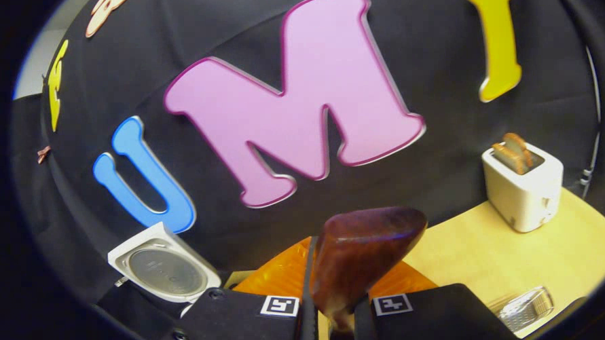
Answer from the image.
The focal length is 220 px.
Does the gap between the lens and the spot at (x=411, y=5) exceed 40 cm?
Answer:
no
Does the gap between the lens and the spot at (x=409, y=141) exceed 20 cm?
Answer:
yes
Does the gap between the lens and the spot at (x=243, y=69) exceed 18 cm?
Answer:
yes
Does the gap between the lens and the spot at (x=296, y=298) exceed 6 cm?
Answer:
yes
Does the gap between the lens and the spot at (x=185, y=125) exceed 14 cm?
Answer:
yes
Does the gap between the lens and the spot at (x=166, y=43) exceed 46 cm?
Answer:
no
